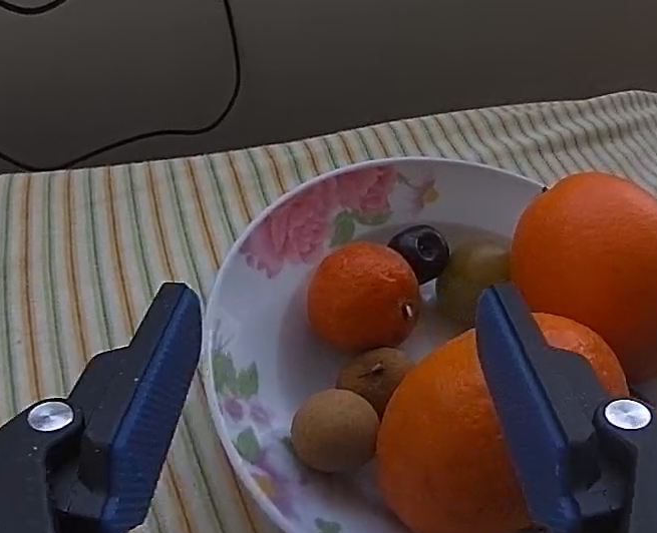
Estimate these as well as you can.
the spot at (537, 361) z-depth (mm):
95
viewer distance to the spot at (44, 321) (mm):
214
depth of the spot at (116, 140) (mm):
482
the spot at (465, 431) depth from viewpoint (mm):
138
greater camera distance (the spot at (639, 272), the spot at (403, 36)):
spot at (403, 36)
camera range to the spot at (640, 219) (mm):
179
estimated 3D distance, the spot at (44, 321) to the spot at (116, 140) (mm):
304
